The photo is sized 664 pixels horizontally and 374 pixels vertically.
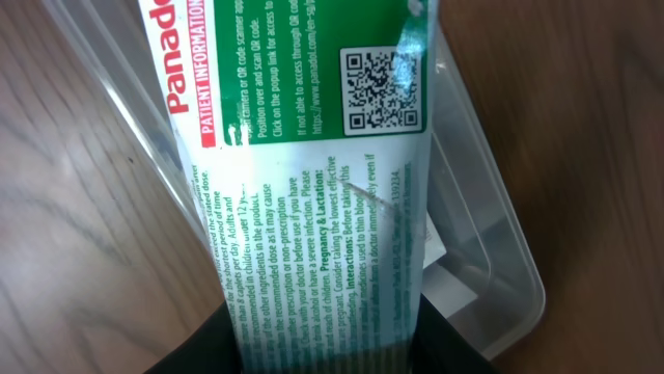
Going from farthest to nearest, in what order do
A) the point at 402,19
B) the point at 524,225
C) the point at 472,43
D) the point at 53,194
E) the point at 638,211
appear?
the point at 638,211, the point at 524,225, the point at 472,43, the point at 53,194, the point at 402,19

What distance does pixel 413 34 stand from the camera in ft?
0.18

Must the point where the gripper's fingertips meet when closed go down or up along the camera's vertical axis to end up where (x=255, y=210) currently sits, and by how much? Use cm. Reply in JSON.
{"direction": "up", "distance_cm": 3.0}

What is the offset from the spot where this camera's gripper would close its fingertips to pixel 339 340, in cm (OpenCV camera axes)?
(0.2, -0.4, -2.8)

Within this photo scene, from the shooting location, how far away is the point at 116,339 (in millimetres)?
235

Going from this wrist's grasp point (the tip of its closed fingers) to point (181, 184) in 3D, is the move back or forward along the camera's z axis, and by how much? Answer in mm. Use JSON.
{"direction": "forward", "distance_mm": 137}

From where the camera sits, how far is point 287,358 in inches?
2.66

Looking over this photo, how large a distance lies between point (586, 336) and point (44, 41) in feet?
1.64

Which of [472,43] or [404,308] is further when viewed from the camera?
[472,43]

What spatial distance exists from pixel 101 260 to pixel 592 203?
407 mm

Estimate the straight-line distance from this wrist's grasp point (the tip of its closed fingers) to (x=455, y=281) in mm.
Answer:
218

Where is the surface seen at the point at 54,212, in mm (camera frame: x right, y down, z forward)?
(-180, 18, 218)

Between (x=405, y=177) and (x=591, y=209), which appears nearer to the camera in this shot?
(x=405, y=177)

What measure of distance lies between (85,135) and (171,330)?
14.7 cm

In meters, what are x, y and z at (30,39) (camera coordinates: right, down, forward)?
(-0.183, -0.089, 0.205)

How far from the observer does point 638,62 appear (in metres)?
0.30

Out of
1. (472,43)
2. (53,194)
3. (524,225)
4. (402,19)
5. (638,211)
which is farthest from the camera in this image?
(638,211)

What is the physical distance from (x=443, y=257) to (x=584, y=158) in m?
0.16

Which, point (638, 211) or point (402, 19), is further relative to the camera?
point (638, 211)

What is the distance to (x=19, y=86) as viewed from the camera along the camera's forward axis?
20.7cm

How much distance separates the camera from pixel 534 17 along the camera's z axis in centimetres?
27.3

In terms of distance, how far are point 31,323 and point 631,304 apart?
509mm

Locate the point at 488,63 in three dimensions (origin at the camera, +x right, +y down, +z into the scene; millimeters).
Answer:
(128, -98, 269)

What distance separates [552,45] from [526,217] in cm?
14.7

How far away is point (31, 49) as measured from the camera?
0.21m

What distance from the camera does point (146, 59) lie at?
219 millimetres

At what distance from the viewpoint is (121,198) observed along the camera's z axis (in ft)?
0.74
